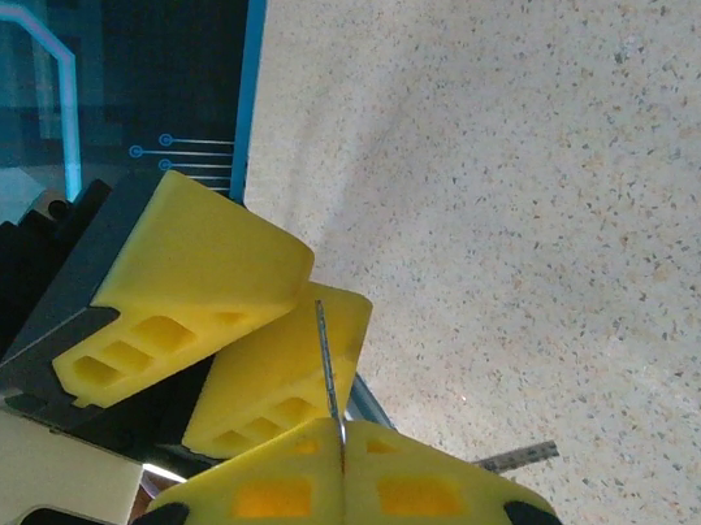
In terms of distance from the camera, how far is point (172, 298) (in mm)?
96

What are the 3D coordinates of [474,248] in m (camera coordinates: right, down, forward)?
(0.072, -0.008, 0.301)

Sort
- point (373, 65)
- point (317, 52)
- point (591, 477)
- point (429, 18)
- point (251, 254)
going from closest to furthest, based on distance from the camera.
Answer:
point (251, 254), point (591, 477), point (429, 18), point (373, 65), point (317, 52)

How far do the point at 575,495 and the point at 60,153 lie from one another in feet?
2.22

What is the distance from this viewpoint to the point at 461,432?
321 mm

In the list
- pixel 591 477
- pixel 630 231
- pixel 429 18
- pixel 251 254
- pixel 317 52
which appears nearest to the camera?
pixel 251 254

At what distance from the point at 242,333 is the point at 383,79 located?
1.017 feet

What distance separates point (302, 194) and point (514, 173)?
0.918ft

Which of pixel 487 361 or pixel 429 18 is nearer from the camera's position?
pixel 487 361

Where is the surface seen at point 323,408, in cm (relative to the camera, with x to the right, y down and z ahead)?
(-0.7, 3.6, 12.6)

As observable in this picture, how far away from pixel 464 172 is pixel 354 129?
5.47 inches

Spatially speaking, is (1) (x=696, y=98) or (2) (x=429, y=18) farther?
(2) (x=429, y=18)

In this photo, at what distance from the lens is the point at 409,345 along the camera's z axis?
0.36 metres

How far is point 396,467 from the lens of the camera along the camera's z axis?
0.07 m

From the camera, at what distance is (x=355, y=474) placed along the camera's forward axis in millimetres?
70

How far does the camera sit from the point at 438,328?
33.4 centimetres

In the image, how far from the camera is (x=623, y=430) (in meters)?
0.23

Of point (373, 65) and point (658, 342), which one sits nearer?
point (658, 342)

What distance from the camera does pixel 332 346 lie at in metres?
0.12

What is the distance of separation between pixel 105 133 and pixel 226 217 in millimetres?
648

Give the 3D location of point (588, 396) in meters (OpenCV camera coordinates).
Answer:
(0.111, 0.063, 0.240)

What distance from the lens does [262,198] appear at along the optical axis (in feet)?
2.03

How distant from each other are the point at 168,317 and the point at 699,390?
0.20 m
